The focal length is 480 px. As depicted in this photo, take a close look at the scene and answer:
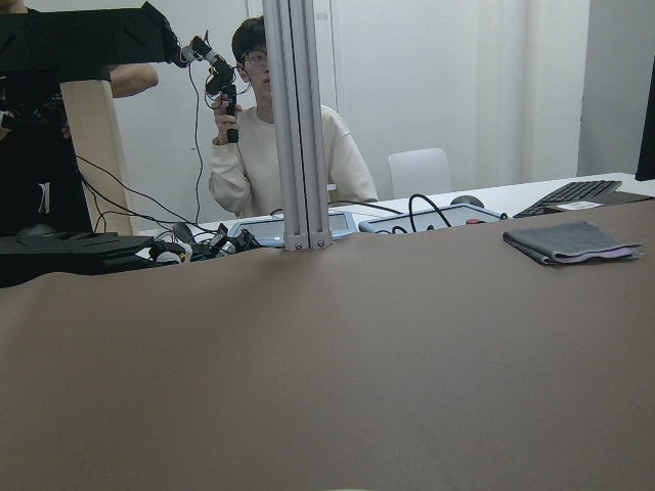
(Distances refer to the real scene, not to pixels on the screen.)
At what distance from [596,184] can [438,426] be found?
4.046 feet

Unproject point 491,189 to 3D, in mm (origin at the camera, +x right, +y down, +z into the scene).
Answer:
(502, -180, 1462)

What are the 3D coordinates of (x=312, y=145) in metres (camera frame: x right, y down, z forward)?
(-0.021, -0.138, 0.642)

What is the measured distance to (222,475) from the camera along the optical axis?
0.283 m

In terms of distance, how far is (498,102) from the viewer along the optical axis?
249.9 cm

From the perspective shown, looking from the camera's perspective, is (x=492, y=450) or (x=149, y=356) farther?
(x=149, y=356)

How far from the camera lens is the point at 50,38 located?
1073 mm

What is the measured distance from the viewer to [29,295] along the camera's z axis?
0.592 meters

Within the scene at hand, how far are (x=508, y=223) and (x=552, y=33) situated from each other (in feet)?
6.139

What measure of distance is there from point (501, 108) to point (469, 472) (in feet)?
8.190

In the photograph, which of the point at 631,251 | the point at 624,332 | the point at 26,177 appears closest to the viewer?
the point at 624,332

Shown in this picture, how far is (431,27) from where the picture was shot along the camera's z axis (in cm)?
250.3

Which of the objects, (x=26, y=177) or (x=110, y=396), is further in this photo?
(x=26, y=177)

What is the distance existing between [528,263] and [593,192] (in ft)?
2.602

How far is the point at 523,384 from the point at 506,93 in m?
2.405

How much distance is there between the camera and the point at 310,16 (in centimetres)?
59.9

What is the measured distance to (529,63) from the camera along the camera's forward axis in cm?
235.4

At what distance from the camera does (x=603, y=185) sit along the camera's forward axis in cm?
128.1

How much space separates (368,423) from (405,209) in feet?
3.303

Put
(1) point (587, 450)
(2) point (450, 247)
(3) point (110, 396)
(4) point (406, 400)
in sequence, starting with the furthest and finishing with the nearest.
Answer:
1. (2) point (450, 247)
2. (3) point (110, 396)
3. (4) point (406, 400)
4. (1) point (587, 450)

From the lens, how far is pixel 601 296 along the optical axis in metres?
0.479

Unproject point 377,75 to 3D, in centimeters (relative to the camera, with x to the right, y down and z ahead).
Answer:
(25.9, -91.6, 251.5)

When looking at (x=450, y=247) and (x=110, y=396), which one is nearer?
(x=110, y=396)
